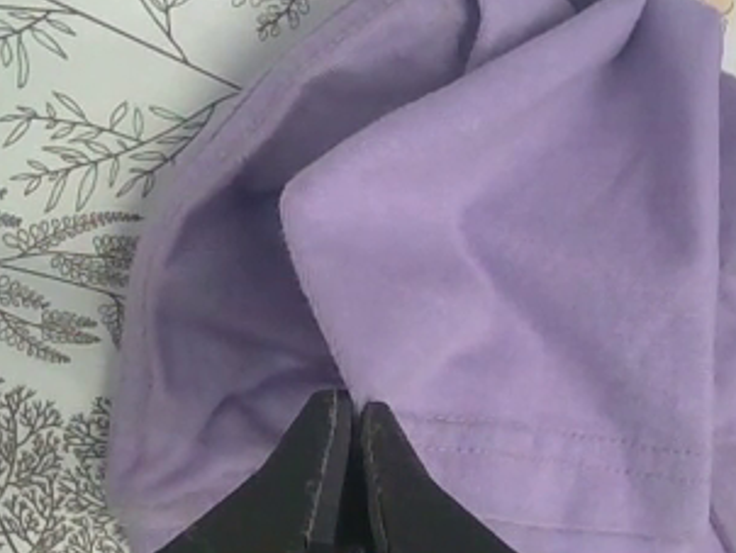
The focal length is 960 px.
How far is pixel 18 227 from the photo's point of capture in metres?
0.201

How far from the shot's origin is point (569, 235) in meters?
0.198

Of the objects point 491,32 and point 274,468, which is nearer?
point 274,468

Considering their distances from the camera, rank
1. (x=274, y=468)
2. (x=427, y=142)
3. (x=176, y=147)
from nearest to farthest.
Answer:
(x=274, y=468) < (x=427, y=142) < (x=176, y=147)

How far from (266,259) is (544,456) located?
0.234ft

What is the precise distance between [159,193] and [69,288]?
0.028 metres

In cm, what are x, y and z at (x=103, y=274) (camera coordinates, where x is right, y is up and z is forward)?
(-5.8, 0.0, 20.8)

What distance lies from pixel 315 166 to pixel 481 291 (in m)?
0.043

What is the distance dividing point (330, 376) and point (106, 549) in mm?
68

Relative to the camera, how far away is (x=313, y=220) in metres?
0.179

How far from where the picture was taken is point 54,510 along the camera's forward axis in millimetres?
214

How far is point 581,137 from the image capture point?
0.666ft

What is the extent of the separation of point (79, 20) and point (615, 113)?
0.373 feet

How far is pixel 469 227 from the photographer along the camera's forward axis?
0.643 feet

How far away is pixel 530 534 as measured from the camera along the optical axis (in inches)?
7.78

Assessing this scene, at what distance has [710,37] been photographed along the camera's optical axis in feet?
0.664

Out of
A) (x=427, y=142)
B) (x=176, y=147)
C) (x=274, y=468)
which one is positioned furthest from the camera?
(x=176, y=147)

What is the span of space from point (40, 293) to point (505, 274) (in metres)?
0.099

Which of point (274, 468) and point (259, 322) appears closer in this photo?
point (274, 468)

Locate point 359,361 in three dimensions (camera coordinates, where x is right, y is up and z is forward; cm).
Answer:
(-0.2, -1.7, 18.4)

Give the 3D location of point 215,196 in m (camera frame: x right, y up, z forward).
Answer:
(-0.031, 0.016, 0.198)

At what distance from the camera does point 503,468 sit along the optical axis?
0.195 meters
